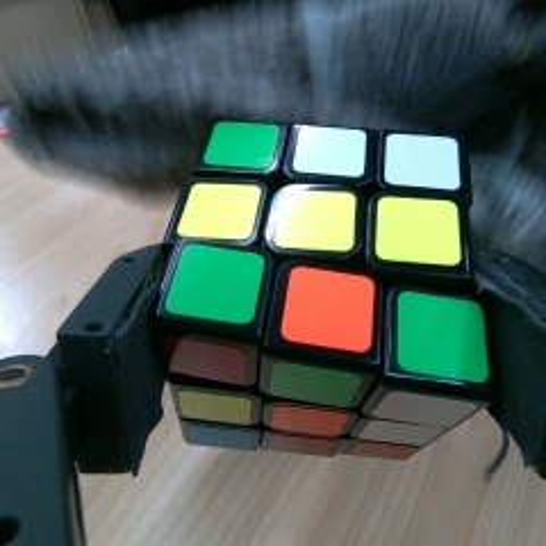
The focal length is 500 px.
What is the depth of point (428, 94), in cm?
13.2
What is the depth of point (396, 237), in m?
0.093
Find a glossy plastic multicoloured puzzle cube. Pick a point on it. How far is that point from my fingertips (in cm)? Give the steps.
Where the fingertips would meet: at (305, 305), depth: about 11.4 cm
Glossy plastic multicoloured puzzle cube: at (321, 312), depth: about 8.4 cm
Ahead = object depth - fingertip depth = 8.4 - 11.4 = -3.0 cm
Right of the fingertips: about 0.0 cm
Down from the fingertips: about -0.1 cm
Straight-line distance = sqrt(ahead^2 + right^2 + down^2) = sqrt((-3.0)^2 + 0.0^2 + (-0.1)^2) = 3.0 cm
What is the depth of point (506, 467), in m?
0.184
